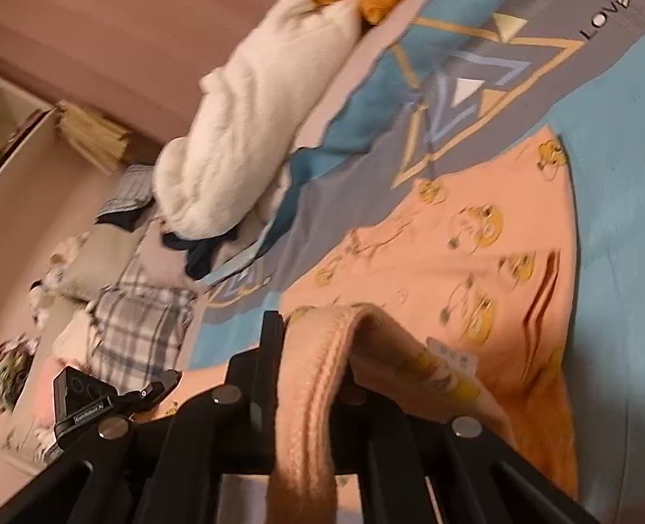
Query: How far are pixel (61,16) and pixel (33,292) from each other in inches? Number only.
Result: 48.5
Query: For this image, determine the depth of pixel (158,360). Use inches. Number only.
Result: 37.3
Query: camera to pixel (395,17) distance pls
Use inches. Number only.
Result: 13.8
Query: Q: distance between pixel (568,274) and pixel (158,360) in inches? Number only.
Result: 40.2
